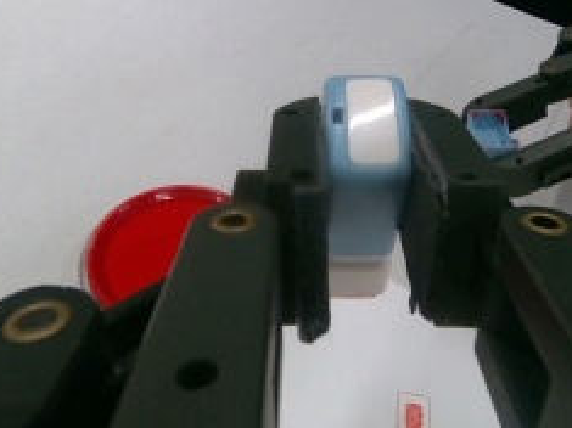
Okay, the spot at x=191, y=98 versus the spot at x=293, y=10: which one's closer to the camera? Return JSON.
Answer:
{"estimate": "spot at x=191, y=98"}
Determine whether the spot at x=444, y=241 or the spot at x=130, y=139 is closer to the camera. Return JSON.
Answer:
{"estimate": "spot at x=444, y=241"}
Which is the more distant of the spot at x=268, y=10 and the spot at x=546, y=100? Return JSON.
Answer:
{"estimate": "spot at x=268, y=10"}
